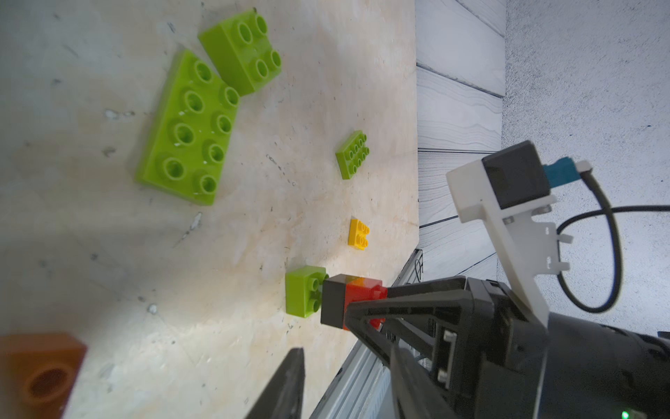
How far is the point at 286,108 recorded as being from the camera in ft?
0.603

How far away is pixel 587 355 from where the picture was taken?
108 mm

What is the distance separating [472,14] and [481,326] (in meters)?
0.726

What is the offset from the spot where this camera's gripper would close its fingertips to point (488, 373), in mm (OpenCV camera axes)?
(64, 12, 8)

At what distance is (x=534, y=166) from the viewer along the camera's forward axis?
115 millimetres

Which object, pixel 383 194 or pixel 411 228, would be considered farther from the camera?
pixel 411 228

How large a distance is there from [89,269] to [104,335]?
2.5 cm

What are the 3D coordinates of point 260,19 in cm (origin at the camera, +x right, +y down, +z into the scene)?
(-4.7, -10.8, 13.3)

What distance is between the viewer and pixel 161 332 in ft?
0.358

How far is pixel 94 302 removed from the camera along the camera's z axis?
3.50 inches

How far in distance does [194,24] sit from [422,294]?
0.184m

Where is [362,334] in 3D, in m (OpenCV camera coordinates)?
(0.012, 0.068, 0.152)

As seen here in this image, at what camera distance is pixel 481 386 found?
10.4 cm

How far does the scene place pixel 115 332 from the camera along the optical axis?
0.310 feet

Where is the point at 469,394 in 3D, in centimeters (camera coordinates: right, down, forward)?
(5.9, 7.5, 10.9)

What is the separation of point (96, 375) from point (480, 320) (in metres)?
0.161

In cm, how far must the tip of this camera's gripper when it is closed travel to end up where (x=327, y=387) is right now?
20.2

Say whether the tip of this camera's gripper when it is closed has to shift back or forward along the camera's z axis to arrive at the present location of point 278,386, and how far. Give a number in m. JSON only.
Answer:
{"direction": "back", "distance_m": 0.025}

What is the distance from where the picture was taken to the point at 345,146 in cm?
26.1

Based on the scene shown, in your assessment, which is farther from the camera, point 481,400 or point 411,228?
point 411,228

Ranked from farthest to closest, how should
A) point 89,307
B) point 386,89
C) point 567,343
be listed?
1. point 386,89
2. point 567,343
3. point 89,307

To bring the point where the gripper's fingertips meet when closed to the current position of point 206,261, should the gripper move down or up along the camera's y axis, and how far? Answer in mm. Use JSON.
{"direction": "up", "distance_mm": 30}

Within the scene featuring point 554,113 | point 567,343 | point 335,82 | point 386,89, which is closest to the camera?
point 567,343

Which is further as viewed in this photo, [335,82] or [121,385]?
[335,82]

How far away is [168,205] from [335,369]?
235 millimetres

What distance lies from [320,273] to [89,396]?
0.134m

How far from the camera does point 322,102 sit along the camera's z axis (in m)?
0.228
